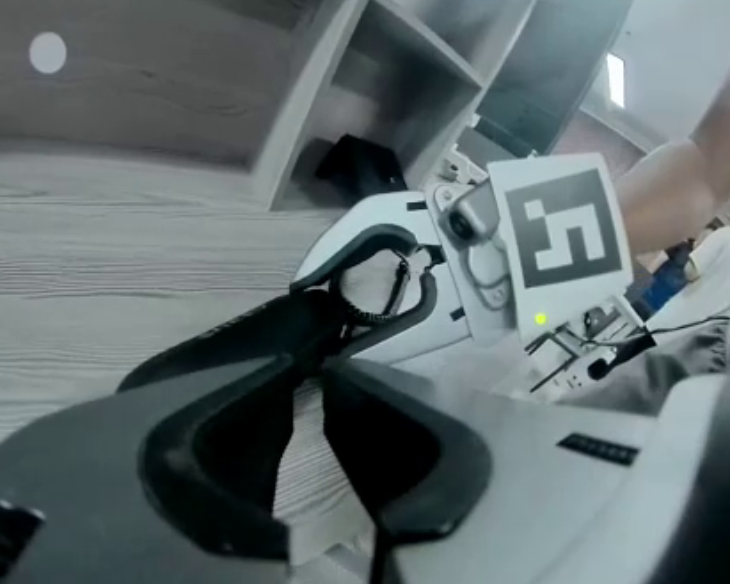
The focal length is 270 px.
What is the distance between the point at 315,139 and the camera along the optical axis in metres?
0.40

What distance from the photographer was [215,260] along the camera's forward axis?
8.96 inches

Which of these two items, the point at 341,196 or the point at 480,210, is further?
the point at 341,196

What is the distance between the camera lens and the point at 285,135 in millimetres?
271

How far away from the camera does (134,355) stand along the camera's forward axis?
0.14m

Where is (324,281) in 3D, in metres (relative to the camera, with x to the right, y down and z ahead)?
(-0.029, -0.007, 0.194)

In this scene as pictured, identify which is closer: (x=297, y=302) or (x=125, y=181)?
(x=297, y=302)

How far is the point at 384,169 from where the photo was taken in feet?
1.38

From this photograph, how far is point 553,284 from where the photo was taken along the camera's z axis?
129mm

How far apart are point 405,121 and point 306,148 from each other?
0.647ft

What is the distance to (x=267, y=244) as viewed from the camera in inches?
10.96

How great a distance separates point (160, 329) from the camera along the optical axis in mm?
163

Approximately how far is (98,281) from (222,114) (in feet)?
0.91

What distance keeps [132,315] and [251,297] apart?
100 millimetres

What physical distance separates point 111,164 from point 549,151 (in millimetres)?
986

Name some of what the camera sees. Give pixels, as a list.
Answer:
- pale wood-grain bench [2,292]

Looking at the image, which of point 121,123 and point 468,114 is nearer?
point 121,123

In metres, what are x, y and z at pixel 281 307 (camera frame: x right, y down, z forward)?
(-0.050, 0.011, 0.159)
